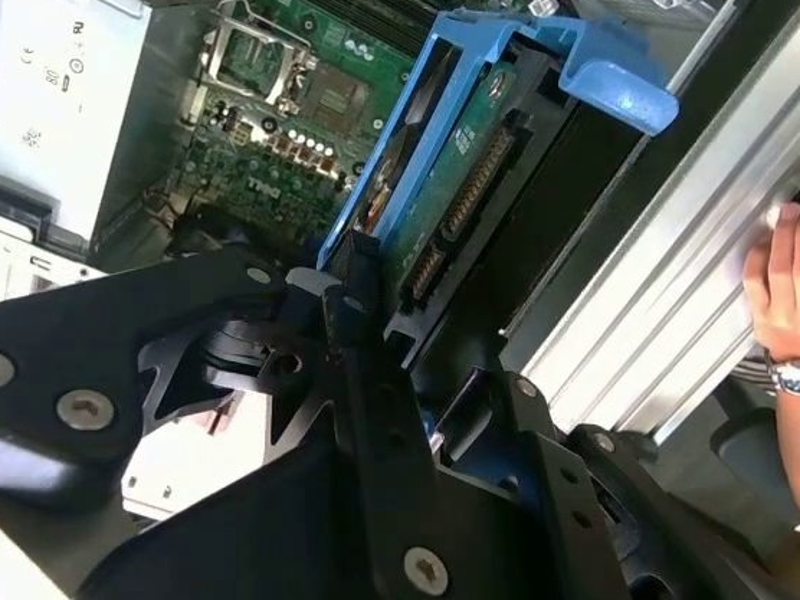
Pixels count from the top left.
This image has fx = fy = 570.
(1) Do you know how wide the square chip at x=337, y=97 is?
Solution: 4.1 cm or so.
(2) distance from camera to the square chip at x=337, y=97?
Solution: Roughly 41.2 cm from the viewpoint.
